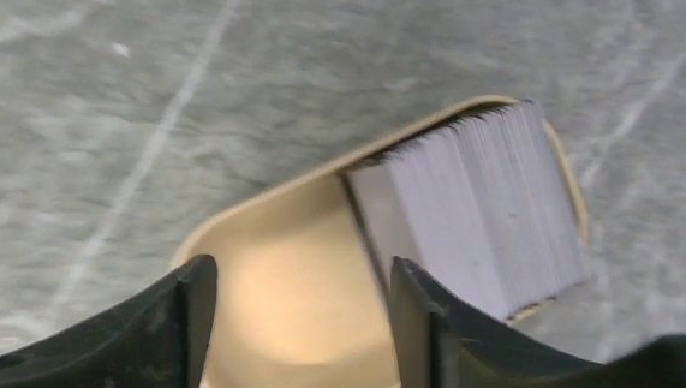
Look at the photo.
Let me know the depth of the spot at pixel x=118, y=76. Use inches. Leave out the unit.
9.3
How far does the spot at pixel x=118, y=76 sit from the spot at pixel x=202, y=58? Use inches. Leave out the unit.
1.5
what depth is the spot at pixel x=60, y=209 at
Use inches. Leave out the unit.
9.0
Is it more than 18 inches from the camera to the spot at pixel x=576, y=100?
No
